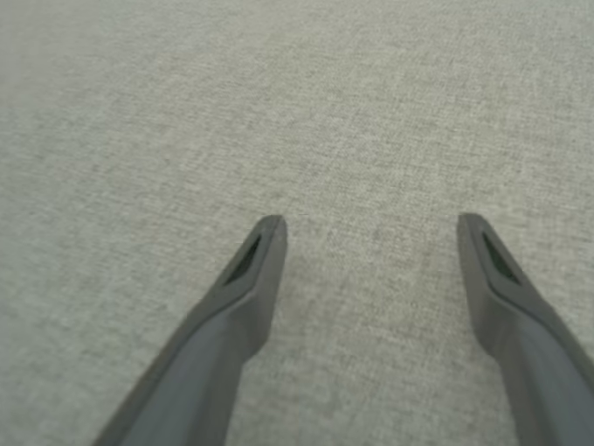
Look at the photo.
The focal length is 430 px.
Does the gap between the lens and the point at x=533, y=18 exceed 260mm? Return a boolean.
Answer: false
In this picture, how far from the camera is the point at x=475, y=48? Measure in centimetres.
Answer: Estimated at 17.2cm.
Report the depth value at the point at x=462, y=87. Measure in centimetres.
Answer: Approximately 15.3cm.
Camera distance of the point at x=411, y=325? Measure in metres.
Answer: The depth is 0.098m.
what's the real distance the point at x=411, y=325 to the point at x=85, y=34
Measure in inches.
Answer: Somewhere around 9.2in.
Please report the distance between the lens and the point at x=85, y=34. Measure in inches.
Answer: About 9.4in from the camera.
